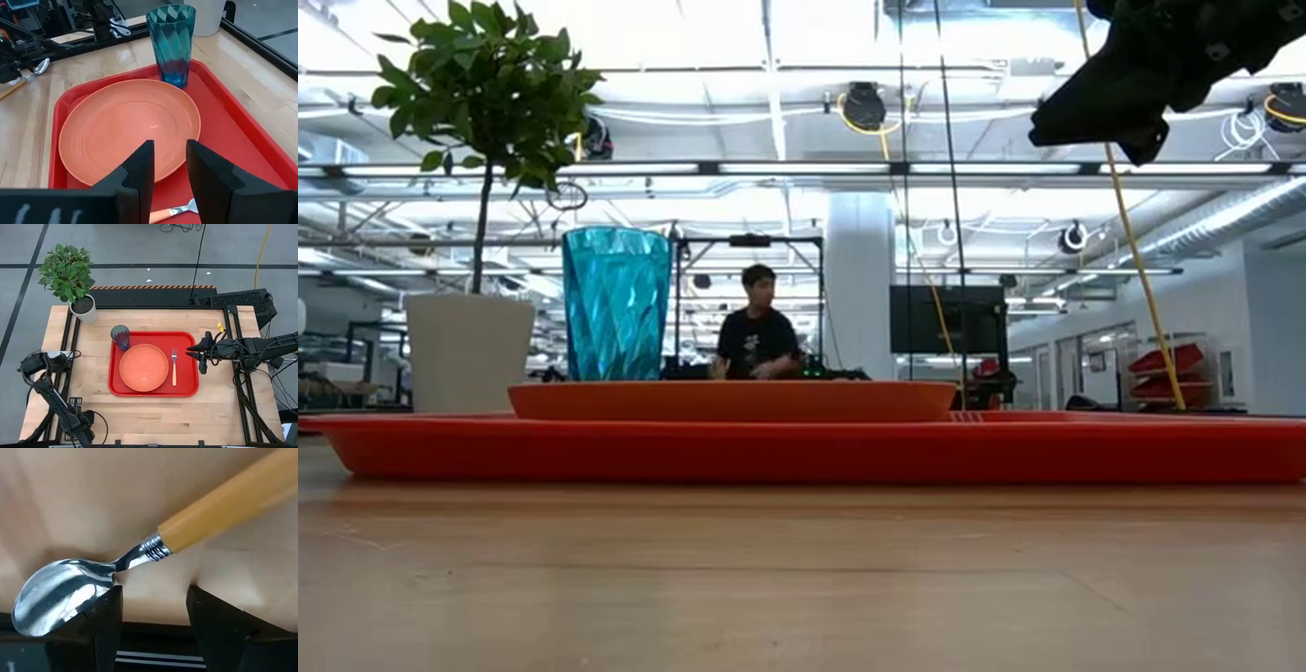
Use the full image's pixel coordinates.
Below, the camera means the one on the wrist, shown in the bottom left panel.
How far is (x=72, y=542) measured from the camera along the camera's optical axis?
3.93 inches

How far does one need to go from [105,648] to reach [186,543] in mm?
52

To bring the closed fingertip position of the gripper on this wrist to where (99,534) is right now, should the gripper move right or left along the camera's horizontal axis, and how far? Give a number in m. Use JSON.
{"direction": "left", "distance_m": 0.027}

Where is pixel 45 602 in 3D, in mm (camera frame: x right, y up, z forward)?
(-63, -26, 118)

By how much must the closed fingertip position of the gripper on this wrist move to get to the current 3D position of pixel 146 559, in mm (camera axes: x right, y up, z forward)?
(-4, 21, -13)

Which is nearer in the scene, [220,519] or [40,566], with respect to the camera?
[220,519]

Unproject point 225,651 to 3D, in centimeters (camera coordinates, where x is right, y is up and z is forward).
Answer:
(2.6, -3.1, 6.9)

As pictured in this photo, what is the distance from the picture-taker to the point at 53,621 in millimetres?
121

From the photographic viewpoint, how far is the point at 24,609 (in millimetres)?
117

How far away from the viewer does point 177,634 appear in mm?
141

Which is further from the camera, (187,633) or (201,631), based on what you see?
(187,633)

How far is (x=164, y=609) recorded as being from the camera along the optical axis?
0.431 feet

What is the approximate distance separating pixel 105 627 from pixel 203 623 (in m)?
0.041

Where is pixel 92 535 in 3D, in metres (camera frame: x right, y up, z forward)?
(-0.027, 0.012, 0.097)

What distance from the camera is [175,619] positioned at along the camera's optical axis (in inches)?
5.43

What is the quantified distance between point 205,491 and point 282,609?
3.24 inches

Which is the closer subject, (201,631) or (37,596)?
(201,631)

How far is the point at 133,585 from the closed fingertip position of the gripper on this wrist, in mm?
17

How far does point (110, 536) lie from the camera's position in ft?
0.315

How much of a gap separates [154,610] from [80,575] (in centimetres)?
5.3

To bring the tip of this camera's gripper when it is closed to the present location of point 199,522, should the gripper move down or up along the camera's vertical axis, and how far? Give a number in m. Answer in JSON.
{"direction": "up", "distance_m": 0.035}

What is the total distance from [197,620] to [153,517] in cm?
4.9

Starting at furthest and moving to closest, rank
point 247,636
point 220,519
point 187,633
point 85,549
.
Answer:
point 187,633 > point 85,549 > point 220,519 > point 247,636

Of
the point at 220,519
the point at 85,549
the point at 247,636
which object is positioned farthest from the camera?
the point at 85,549

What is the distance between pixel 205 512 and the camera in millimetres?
78

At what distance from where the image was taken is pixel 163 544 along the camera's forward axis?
0.292 feet

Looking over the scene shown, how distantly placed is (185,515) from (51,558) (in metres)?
0.076
